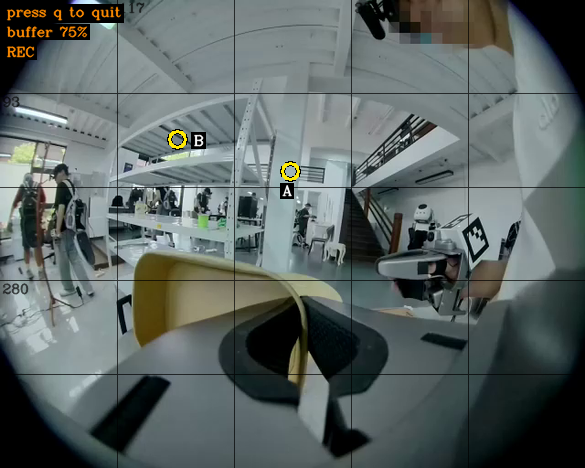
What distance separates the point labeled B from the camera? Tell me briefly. It's roughly 40.2 inches from the lens.
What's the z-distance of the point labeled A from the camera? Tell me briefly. 42.7 inches or so.
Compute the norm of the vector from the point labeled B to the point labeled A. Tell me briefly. About 50.1 inches.
